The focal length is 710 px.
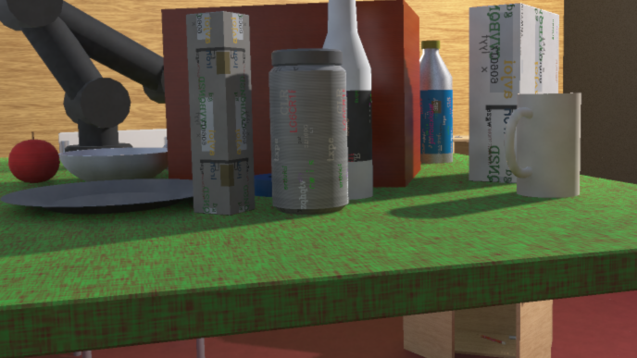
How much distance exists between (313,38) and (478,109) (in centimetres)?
22.1

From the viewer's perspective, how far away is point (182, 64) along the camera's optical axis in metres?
0.891

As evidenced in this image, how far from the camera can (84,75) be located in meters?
1.163

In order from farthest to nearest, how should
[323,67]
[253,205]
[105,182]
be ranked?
[105,182]
[253,205]
[323,67]

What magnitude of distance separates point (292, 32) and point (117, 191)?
27.5 cm

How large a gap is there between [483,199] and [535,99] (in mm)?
117

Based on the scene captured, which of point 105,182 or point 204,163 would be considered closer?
point 204,163

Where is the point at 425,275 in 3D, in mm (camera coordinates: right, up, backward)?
(68, -61, -450)

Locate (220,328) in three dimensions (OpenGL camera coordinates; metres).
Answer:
(-0.057, -0.088, -0.422)

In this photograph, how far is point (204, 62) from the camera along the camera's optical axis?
26.29 inches

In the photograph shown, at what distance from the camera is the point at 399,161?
84.3 centimetres

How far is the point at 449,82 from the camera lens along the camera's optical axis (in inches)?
44.38

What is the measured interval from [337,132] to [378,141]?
7.50 inches

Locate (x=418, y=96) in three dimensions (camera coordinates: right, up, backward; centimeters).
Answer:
(14.0, 11.6, -99.7)

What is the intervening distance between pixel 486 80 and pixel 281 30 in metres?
0.256

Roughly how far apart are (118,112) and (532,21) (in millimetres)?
677

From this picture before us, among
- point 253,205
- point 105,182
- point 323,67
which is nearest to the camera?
point 323,67

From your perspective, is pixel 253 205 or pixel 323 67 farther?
pixel 253 205

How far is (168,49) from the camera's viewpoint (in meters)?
0.893

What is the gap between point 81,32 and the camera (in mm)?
1175

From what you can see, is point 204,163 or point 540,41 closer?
point 204,163

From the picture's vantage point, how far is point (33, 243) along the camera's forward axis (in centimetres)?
56.4

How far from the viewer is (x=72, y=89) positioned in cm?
116.7
